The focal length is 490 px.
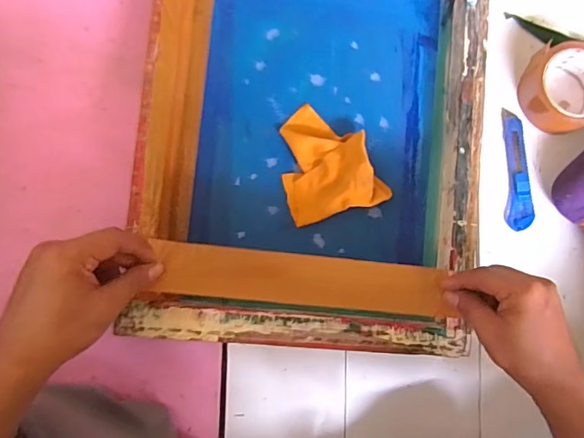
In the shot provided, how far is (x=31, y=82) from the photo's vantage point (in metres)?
0.54

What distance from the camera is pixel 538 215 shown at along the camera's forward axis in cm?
55.6

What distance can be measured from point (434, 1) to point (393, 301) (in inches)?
14.15

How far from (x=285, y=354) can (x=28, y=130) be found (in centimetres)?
36.2

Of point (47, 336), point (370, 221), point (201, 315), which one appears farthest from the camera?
point (370, 221)

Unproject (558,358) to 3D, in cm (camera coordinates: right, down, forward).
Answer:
(22.1, 11.6, 39.0)

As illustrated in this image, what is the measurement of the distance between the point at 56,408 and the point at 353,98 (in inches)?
16.99

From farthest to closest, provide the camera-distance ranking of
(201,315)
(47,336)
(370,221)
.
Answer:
(370,221) → (201,315) → (47,336)

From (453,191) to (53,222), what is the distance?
0.43 m

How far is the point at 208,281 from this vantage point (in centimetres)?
48.2

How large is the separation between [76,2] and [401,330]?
0.50m

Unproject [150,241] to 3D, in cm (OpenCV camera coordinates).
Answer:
(-12.8, 2.1, 45.4)

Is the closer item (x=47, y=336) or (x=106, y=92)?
(x=47, y=336)

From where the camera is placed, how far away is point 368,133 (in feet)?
1.84

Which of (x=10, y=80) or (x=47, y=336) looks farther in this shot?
(x=10, y=80)

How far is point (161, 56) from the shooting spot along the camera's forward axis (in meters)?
0.51

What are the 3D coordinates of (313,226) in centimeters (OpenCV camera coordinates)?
(2.4, 0.8, 55.1)

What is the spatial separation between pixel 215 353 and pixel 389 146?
305mm

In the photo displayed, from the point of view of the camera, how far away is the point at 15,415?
371 mm

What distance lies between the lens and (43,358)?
37.7 cm

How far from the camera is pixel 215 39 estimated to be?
0.56m

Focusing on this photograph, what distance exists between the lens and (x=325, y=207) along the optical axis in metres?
0.54

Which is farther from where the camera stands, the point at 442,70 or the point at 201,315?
the point at 442,70
